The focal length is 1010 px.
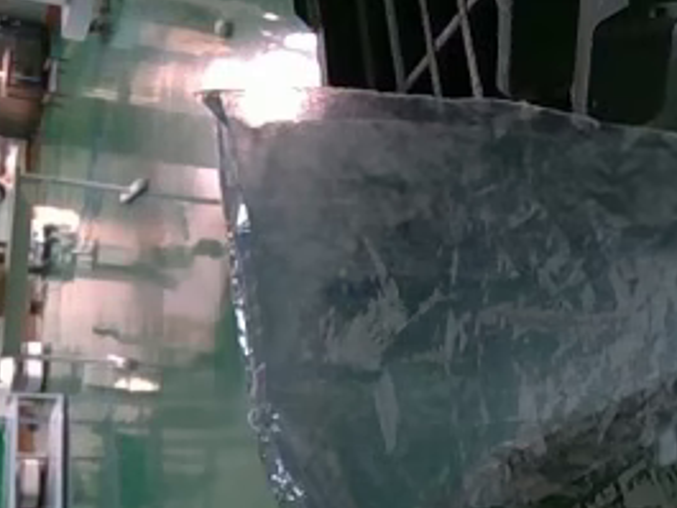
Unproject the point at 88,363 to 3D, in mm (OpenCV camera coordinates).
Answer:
(-1494, 662, 6000)

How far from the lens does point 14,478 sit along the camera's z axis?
6.077m

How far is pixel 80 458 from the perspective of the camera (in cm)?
601.0

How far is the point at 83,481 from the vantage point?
5864 millimetres

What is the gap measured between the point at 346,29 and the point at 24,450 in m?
6.060

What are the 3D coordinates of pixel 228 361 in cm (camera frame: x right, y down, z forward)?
(-40.6, 40.2, 372.6)

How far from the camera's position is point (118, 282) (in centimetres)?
545.9

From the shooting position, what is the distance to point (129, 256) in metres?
5.263

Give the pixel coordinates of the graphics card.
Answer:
(637,499)

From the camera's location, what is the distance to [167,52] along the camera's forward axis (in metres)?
4.952

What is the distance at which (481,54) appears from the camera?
0.577 meters

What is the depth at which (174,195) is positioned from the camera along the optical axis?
4581 mm
